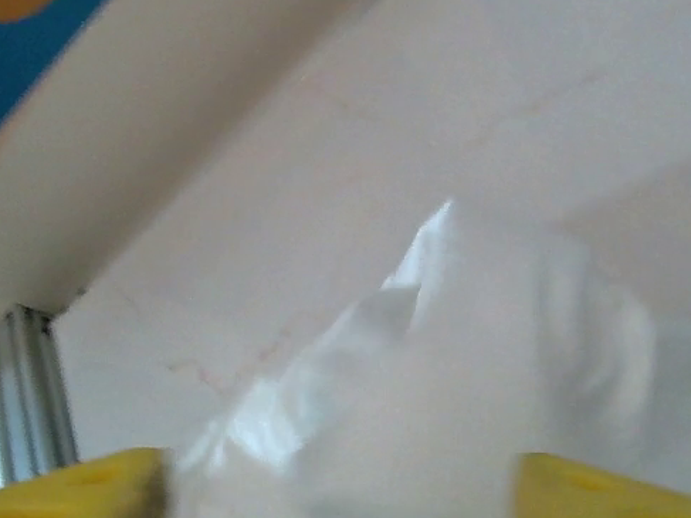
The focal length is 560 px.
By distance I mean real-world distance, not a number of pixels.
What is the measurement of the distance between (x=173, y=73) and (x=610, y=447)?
0.46 m

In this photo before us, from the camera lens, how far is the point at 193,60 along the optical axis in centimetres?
50.9

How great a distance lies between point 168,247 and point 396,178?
0.22 meters

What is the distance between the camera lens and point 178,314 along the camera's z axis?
0.45 metres

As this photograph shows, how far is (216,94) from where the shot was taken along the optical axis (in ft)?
1.78

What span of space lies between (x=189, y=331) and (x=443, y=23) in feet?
1.00

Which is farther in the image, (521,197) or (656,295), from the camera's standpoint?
(521,197)

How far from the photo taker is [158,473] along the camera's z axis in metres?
0.09

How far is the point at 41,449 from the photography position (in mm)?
474

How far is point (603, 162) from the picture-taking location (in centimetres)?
31.8

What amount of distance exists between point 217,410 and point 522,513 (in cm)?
33.3

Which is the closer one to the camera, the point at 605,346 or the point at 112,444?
the point at 605,346

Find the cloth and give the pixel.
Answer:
(450,405)

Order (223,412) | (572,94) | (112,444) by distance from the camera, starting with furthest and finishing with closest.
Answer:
1. (112,444)
2. (223,412)
3. (572,94)

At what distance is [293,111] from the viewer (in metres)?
0.47

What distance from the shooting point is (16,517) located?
0.07 m

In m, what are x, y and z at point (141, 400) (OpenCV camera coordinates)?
(-0.162, 0.113, 0.435)

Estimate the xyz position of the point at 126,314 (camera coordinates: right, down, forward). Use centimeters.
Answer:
(-19.2, 4.9, 48.4)
